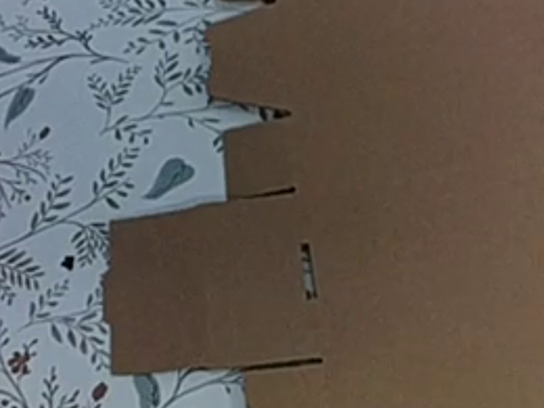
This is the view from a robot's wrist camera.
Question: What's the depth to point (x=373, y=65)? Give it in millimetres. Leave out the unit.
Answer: 419

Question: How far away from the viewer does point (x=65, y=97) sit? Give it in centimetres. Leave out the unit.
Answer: 43.1

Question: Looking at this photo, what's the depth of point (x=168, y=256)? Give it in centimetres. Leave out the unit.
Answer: 37.8

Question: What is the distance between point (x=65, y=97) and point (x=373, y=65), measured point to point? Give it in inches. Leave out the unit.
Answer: 7.6

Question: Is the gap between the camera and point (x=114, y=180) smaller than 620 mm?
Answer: yes

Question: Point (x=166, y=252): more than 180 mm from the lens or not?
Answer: yes

